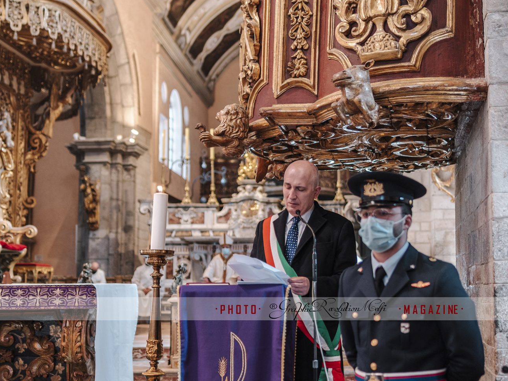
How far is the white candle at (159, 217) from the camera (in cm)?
334.2
